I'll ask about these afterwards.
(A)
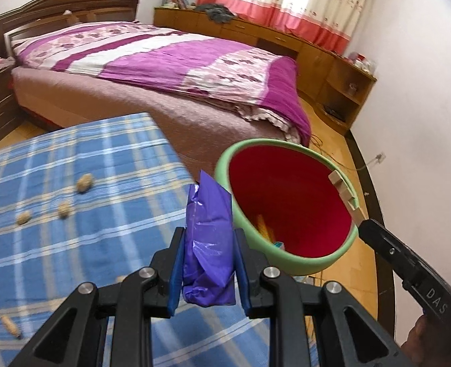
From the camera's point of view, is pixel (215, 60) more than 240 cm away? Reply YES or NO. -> NO
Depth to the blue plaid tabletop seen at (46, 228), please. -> 17.7 cm
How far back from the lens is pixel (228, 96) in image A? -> 65.1 cm
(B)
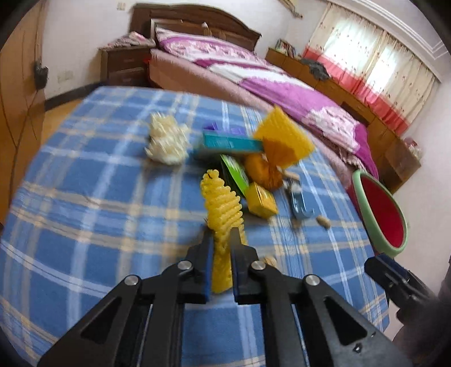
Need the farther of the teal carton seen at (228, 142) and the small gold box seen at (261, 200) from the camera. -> The teal carton
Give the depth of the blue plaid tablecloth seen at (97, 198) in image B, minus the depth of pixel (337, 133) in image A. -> -193.7 cm
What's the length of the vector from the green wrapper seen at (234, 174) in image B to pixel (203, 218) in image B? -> 5.8 cm
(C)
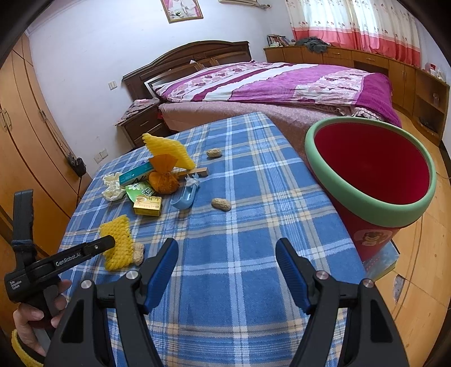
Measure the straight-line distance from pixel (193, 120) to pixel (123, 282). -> 131.3 cm
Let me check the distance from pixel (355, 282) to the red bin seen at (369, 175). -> 30.6 cm
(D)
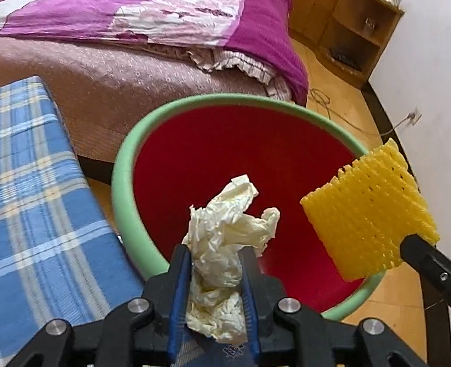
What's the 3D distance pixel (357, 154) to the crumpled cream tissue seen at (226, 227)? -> 21.3 cm
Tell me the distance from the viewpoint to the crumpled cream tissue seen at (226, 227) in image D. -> 11.4 cm
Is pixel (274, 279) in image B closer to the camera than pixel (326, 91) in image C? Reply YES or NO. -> YES
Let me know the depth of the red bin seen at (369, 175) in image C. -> 29.7 cm
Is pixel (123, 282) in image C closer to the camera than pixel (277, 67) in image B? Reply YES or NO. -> YES
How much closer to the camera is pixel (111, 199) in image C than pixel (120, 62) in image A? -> 44.2 cm
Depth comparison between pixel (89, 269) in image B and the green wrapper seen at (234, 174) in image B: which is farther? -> The green wrapper seen at (234, 174) in image B
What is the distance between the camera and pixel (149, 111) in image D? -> 57.0 cm
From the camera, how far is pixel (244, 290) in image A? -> 7.7 cm
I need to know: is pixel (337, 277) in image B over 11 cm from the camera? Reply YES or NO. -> YES
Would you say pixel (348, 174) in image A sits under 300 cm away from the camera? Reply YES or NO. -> YES
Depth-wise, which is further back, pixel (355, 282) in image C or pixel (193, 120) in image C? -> Pixel (193, 120) in image C
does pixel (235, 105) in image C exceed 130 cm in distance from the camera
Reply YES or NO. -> NO
